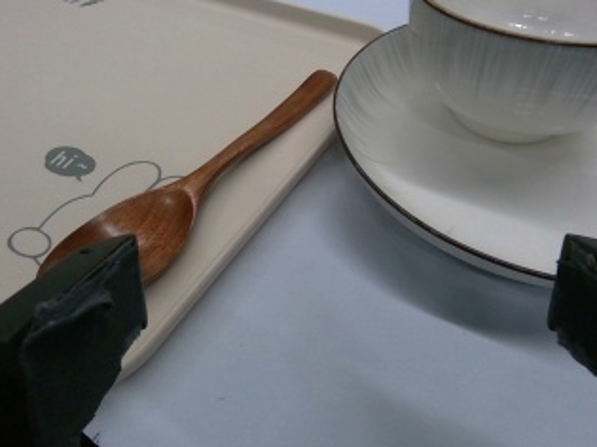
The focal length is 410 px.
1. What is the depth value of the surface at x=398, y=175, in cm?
19.0 centimeters.
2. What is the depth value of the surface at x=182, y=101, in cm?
24.6 centimeters.
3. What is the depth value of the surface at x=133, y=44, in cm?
28.9 centimeters.
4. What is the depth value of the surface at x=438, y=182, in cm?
18.7 centimeters.
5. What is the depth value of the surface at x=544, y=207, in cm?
17.7 centimeters.
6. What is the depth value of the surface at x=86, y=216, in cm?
19.4 centimeters.
